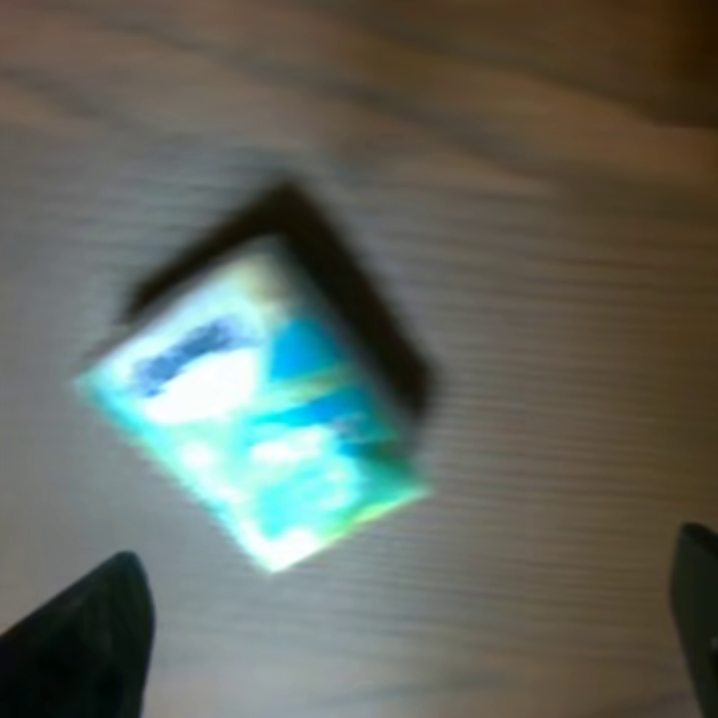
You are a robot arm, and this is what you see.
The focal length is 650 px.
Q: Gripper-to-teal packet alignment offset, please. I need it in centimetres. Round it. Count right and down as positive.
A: [-3, -1]
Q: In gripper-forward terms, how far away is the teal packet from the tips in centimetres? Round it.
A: 6
